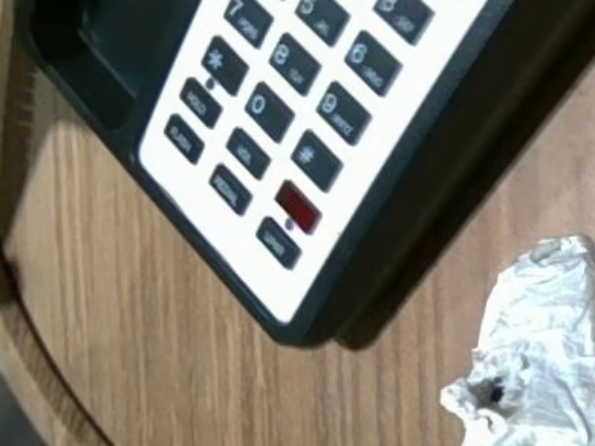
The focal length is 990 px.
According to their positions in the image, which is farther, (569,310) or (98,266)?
(98,266)

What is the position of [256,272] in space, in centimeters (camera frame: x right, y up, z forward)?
(-1.1, -1.4, 29.0)

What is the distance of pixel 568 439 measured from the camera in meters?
0.086

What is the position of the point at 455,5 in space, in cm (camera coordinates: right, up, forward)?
(3.7, 5.1, 23.5)

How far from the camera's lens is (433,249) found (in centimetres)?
29.0

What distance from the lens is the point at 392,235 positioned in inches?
10.41

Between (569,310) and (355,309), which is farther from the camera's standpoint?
(355,309)

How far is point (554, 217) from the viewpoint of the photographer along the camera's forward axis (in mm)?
267

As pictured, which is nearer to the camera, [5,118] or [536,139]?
[536,139]

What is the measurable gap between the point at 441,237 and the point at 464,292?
18 millimetres

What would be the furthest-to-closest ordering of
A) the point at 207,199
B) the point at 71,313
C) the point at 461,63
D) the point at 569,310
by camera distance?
the point at 71,313
the point at 207,199
the point at 461,63
the point at 569,310

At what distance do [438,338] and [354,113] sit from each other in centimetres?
7.2

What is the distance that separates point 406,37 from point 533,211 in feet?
0.202

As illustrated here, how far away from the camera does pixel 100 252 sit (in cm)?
37.4

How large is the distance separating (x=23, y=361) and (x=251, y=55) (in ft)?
0.529

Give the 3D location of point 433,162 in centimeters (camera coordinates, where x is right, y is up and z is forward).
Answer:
(3.5, 1.5, 25.2)

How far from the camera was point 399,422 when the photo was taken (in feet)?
0.965

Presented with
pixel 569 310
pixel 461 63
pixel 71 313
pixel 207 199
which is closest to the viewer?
pixel 569 310

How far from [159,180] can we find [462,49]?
116 millimetres

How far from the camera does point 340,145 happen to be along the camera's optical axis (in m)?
0.263

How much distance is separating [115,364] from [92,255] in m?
0.041

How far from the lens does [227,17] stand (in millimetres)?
288

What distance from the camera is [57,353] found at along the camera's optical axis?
377mm
